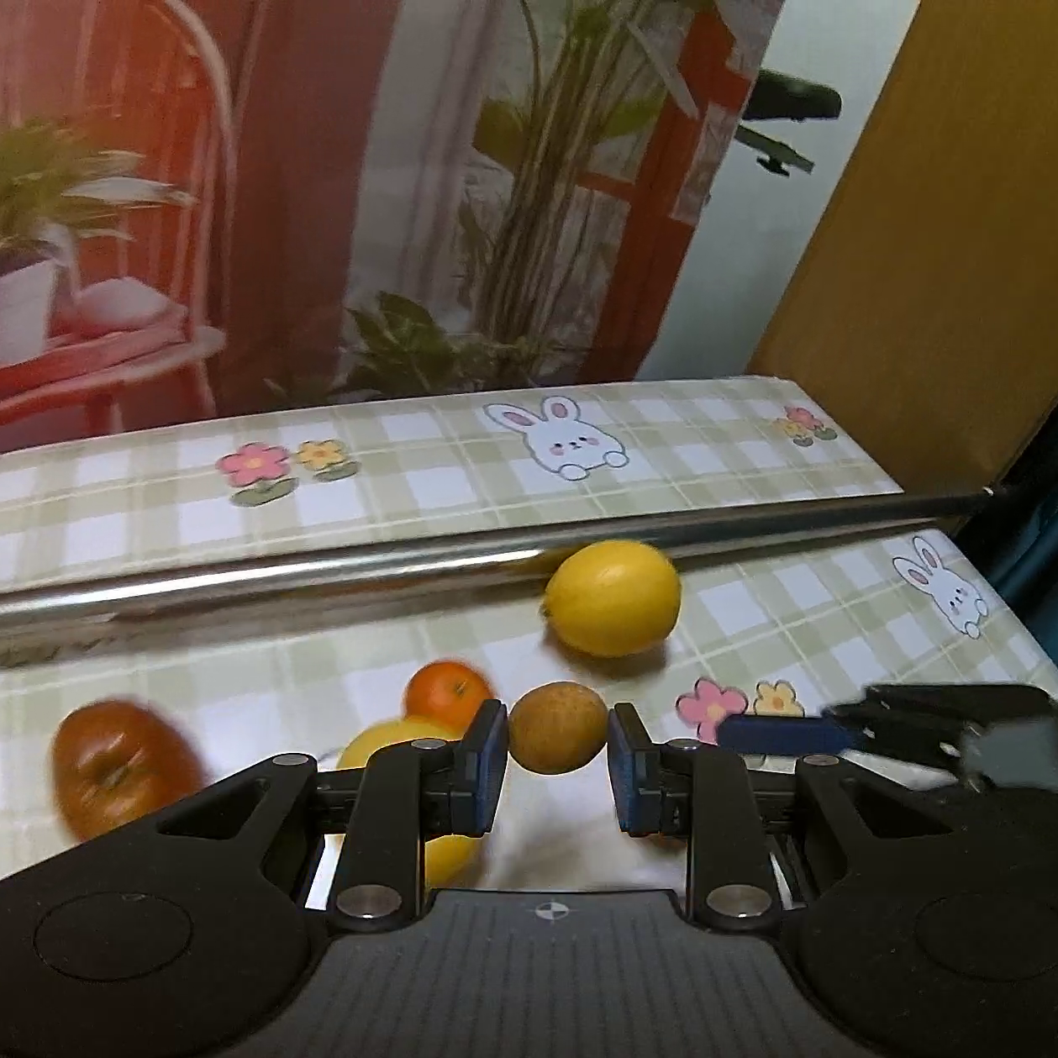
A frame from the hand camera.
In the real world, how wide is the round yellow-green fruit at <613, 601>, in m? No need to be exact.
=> 0.06
